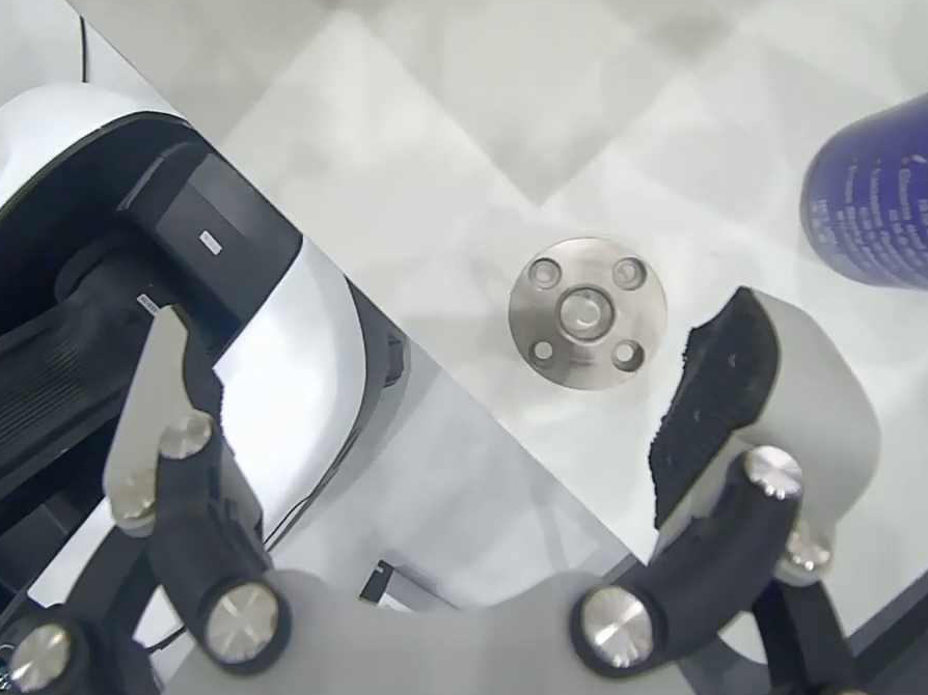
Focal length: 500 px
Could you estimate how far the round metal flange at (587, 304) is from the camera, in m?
0.193 metres or so.
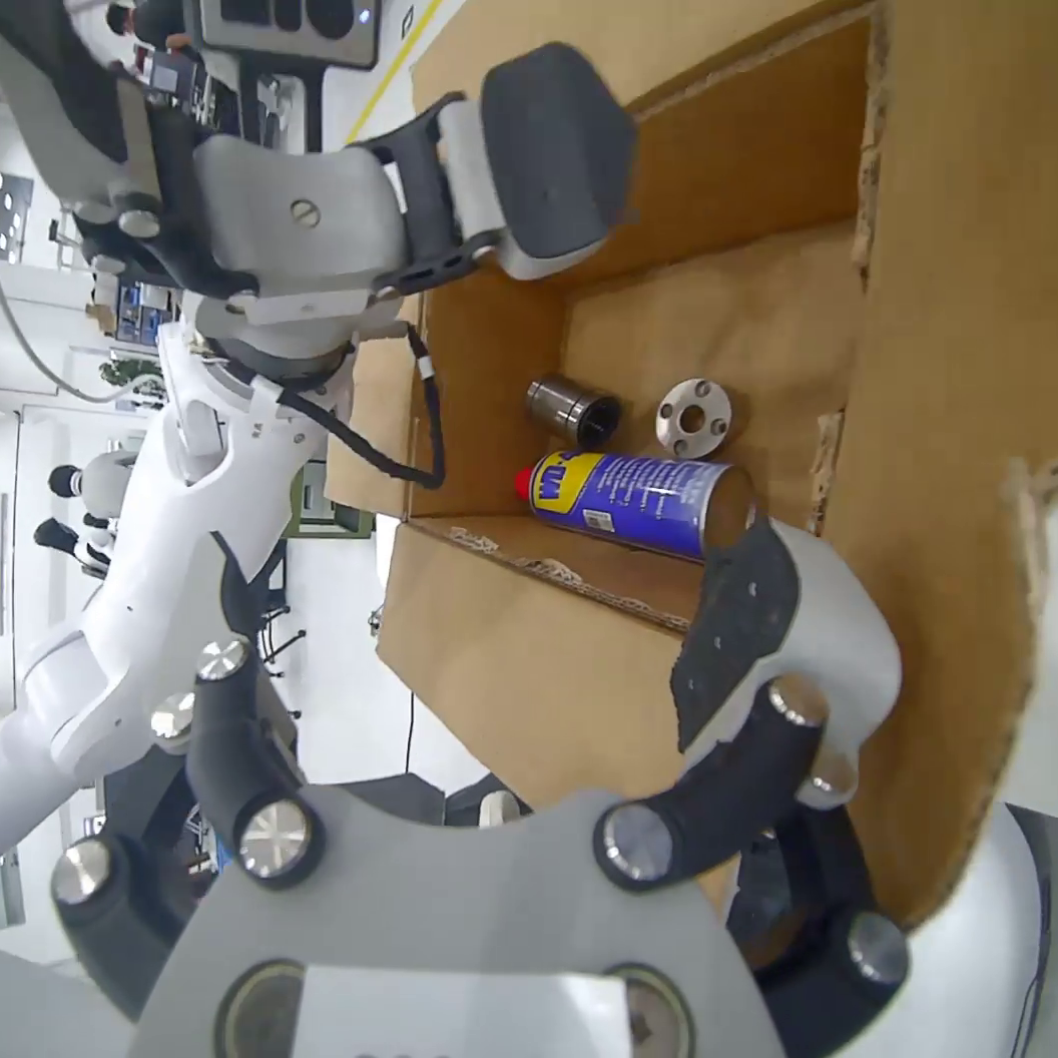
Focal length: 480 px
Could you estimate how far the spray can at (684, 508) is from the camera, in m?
0.297 metres or so.
